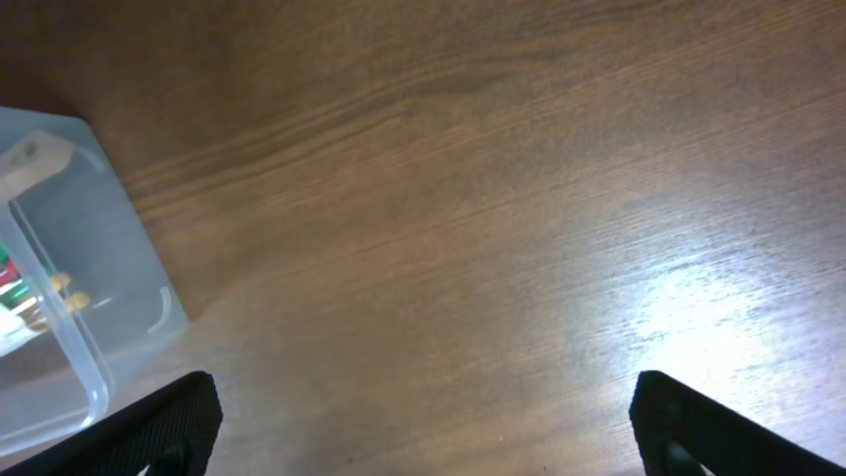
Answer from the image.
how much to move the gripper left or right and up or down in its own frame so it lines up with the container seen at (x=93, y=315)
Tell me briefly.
The gripper should go 18.1 centimetres left and 6.6 centimetres down.
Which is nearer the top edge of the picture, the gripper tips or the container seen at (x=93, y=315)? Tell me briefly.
The container seen at (x=93, y=315) is closer to the top edge than the gripper tips.
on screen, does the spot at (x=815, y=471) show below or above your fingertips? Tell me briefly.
The spot at (x=815, y=471) appears below the fingertips in the picture.
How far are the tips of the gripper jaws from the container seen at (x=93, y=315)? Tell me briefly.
Around 22.8 centimetres to the container seen at (x=93, y=315).
